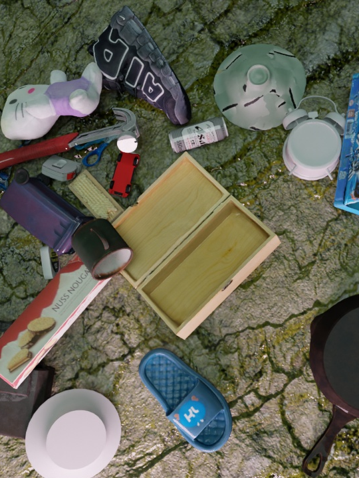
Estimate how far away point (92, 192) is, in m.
1.136
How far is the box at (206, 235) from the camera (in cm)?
111.8
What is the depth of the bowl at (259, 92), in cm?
113.2
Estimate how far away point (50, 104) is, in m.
1.085
